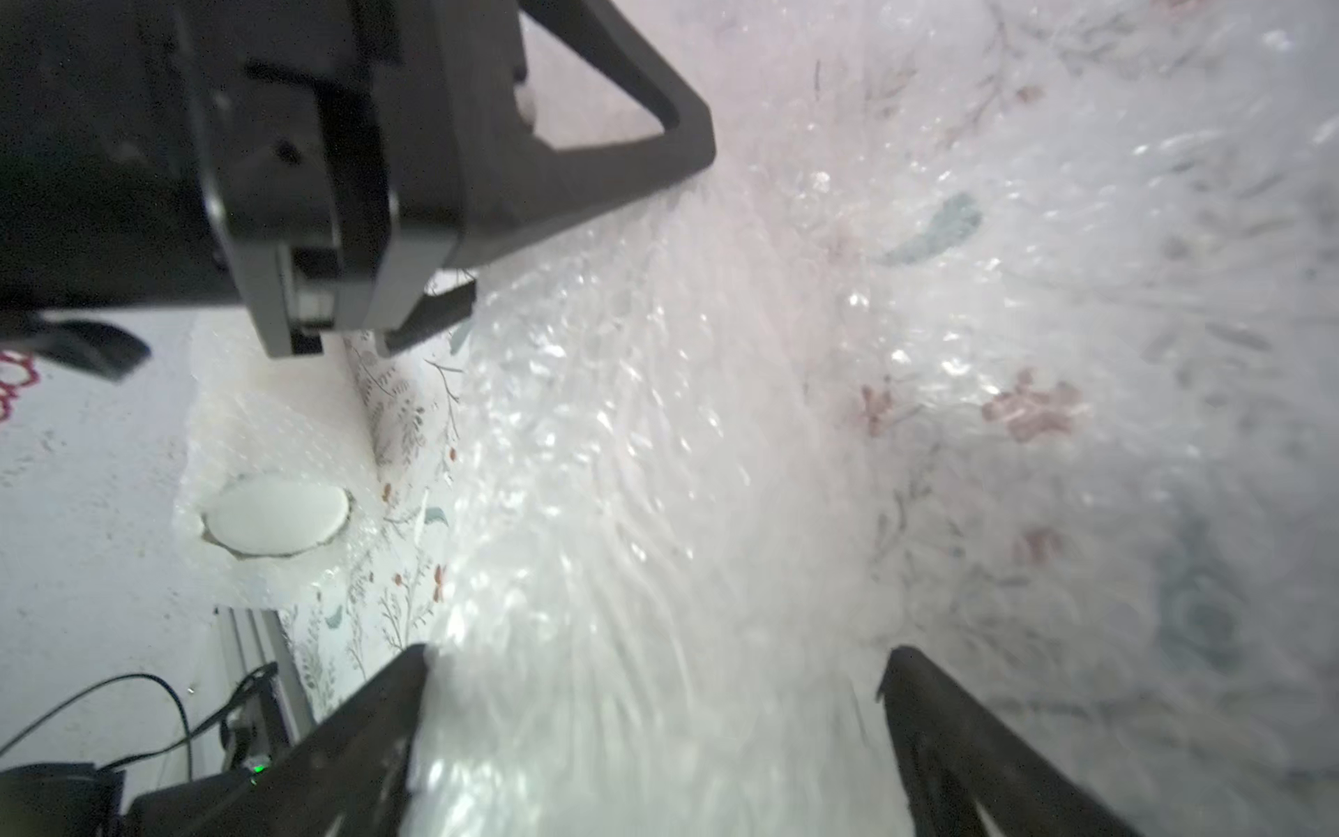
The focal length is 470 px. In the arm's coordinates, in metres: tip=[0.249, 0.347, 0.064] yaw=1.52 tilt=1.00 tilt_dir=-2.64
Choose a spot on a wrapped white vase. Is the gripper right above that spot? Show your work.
Wrapped white vase: pixel (275, 515)
Going straight down, the gripper lands at: (778, 653)
Offset right in the picture: about -0.287 m
Offset up in the picture: about 0.050 m
Picture right, in the arm's axes = (cos(yaw), sin(yaw)) = (cos(1.52), sin(1.52)) = (0.051, 0.999)
Picture up, in the arm's axes = (-sin(yaw), cos(yaw)) = (-0.999, 0.051)
Move = offset right * picture right + offset up * picture up = -0.287 * (0.051, 0.999) + 0.050 * (-0.999, 0.051) = (-0.065, -0.284) m
Target = tip + move = (0.249, 0.347) + (-0.065, -0.284) = (0.184, 0.063) m
Length of the move = sqrt((-0.065)^2 + (-0.284)^2) = 0.291 m
Lined up (within 0.02 m)? 0.291 >= 0.02, so no
